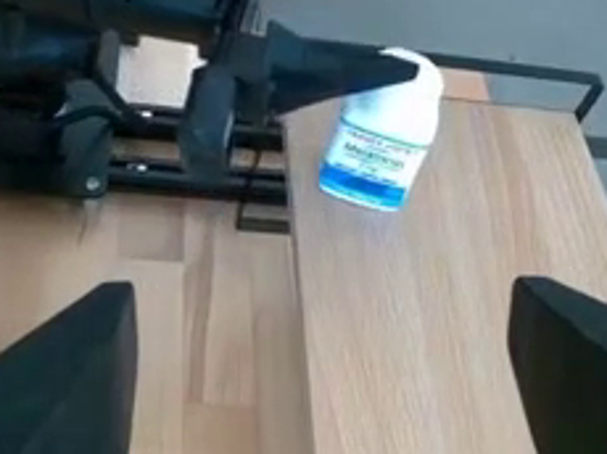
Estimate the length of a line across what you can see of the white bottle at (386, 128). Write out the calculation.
Real size ≈ 4.7 cm
Edges: (341, 112), (427, 144)
Size in the image = √((427 - 341)² + (144 - 112)²) = 92 px
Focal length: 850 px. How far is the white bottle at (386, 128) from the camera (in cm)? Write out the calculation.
Distance from the camera = focal length · real size / size in the image = 850 · 4.7 / 92 = 43.4 cm
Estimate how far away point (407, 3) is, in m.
1.938
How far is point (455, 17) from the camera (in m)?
1.945
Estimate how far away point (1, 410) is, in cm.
7.0
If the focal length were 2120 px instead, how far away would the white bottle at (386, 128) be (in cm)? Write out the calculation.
Distance from the camera = focal length · real size / size in the image = 2120 · 4.7 / 92 = 108.3 cm
